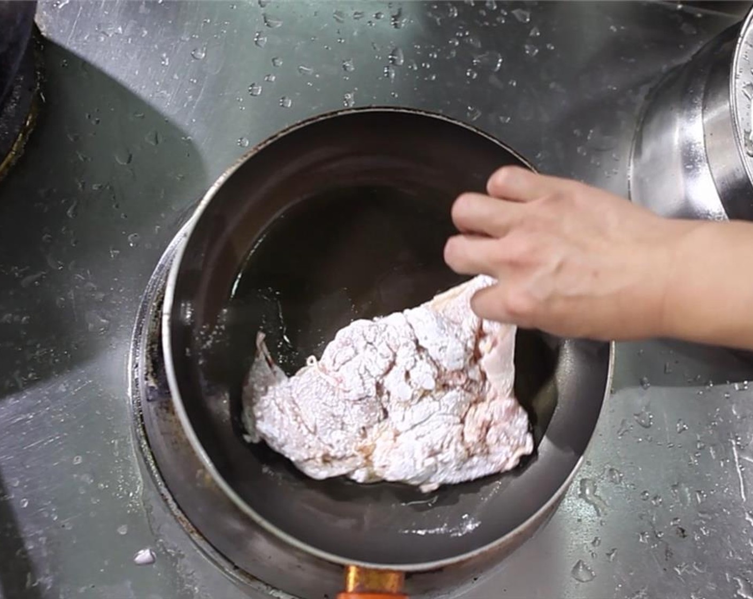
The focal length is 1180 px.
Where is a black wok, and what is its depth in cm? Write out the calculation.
Position in the image: (332, 274)
Edge pixels: (271, 138), (456, 560)
Apparent size = √((456 − 271)² + (560 − 138)²) = 461 px
Actual size ≈ 26.0 cm
Depth = focal length × actual size / apparent size = 1180 × 26.0 / 461 = 66.6 cm
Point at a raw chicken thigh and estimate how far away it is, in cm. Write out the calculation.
Position in the image: (397, 398)
Edge pixels: (243, 416), (512, 384)
Apparent size = √((512 − 243)² + (416 − 384)²) = 271 px
Actual size ≈ 14.7 cm
Depth = focal length × actual size / apparent size = 1180 × 14.7 / 271 = 64.0 cm
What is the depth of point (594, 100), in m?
0.772
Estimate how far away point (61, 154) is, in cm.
68.6
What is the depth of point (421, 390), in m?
0.639
